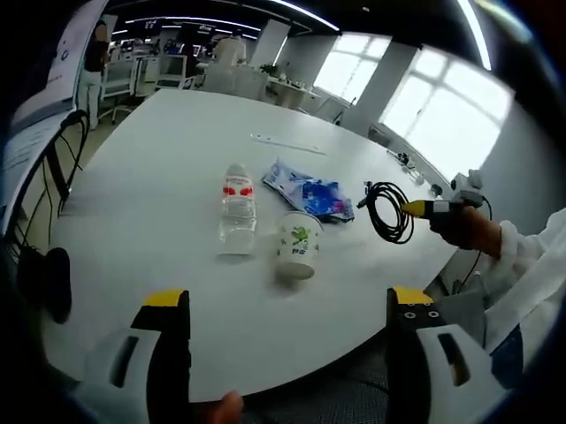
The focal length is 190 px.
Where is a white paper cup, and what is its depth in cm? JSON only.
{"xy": [302, 230], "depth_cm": 25.2}
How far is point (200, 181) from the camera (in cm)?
32.4
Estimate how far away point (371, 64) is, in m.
2.49
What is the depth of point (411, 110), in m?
2.04
